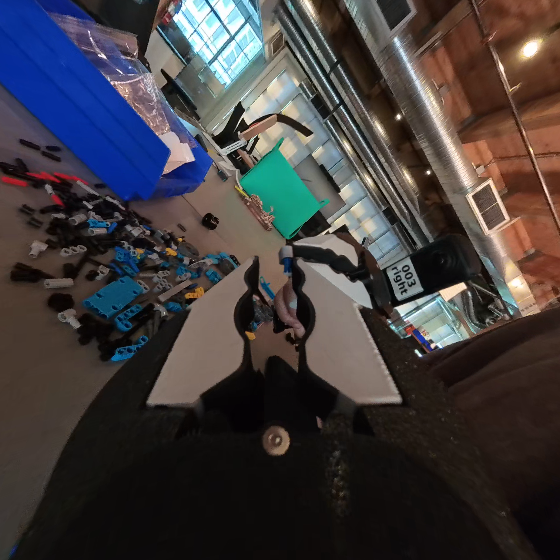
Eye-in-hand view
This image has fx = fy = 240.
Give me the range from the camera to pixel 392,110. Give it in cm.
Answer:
435.4
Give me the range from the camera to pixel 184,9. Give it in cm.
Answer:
457.9
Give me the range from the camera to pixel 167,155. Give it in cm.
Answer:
30.7
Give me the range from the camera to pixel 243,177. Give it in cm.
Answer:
127.6
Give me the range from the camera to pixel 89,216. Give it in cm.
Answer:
26.2
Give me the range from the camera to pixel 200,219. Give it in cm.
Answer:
52.9
